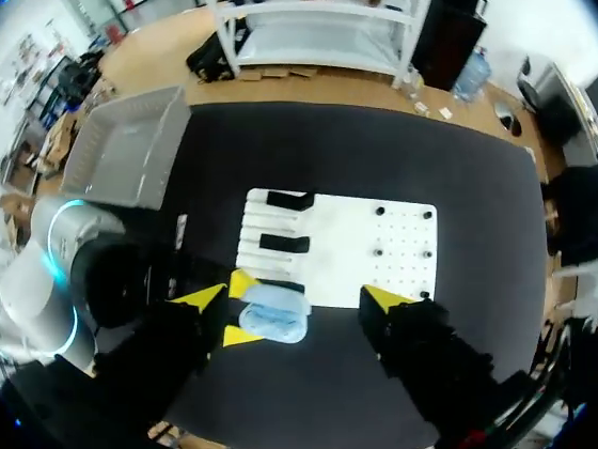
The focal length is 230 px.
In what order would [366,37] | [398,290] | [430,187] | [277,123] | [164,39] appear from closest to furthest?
[398,290] < [430,187] < [277,123] < [366,37] < [164,39]

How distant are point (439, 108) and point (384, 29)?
2.492 feet

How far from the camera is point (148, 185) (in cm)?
30.1

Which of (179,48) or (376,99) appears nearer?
(376,99)

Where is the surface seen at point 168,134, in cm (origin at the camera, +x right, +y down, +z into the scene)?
(-23.1, -15.4, 32.6)

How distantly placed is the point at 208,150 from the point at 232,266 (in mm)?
209

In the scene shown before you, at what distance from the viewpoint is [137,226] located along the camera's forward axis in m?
0.346

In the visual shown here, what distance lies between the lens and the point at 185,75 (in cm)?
139.7

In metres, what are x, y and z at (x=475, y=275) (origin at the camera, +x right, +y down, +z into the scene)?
(0.298, 0.093, 0.290)

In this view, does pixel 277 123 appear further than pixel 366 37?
No

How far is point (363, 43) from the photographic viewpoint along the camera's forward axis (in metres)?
1.149

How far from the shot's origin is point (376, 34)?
1166 mm

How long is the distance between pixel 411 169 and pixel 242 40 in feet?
5.466

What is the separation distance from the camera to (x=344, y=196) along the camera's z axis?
0.332 m

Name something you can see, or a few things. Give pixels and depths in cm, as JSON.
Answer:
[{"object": "case", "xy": [273, 312], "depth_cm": 15.5}]

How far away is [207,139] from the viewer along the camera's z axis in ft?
1.221

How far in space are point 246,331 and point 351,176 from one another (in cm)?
26.7

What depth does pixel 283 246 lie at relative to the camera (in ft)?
0.971
